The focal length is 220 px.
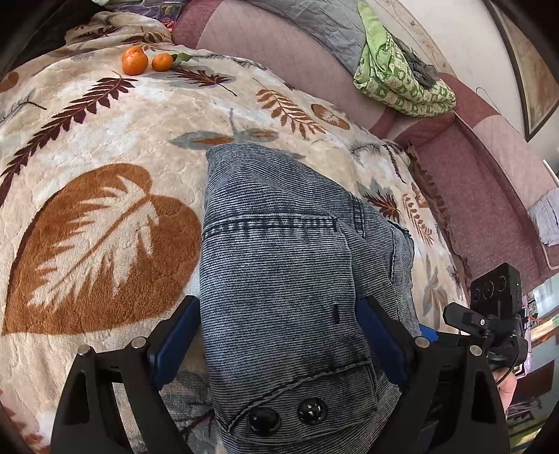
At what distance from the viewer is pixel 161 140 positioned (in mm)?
157

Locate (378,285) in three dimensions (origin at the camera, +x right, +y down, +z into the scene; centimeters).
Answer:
(6.2, 2.8, 12.0)

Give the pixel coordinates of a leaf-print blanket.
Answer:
(105, 139)

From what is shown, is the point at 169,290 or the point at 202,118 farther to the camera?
the point at 202,118

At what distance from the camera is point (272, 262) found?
0.351 ft

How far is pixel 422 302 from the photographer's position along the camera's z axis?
0.847 feet

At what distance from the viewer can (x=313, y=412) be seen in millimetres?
77

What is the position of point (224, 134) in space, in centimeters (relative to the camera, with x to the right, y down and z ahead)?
(-5.9, -11.5, 20.7)

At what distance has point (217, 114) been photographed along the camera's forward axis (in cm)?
21.8

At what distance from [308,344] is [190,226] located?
0.104 metres

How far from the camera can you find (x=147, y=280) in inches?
4.07

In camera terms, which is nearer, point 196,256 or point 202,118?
point 196,256

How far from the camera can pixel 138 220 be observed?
116 millimetres

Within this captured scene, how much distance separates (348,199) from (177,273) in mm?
130

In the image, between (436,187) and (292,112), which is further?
(436,187)

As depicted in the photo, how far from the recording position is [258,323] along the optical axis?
3.64 inches

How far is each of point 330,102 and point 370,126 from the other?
0.187 m

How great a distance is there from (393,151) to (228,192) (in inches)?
30.48
